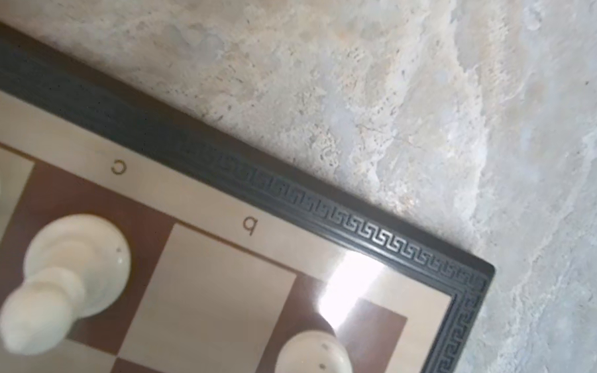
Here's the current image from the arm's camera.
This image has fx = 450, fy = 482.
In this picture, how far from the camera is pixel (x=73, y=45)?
~10.6 centimeters
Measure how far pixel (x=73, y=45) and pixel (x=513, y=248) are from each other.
~13.4 centimeters
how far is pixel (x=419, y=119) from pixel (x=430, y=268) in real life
~3.8 centimeters
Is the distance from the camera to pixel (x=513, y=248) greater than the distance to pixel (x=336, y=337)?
Yep
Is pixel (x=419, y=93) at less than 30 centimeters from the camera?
Yep
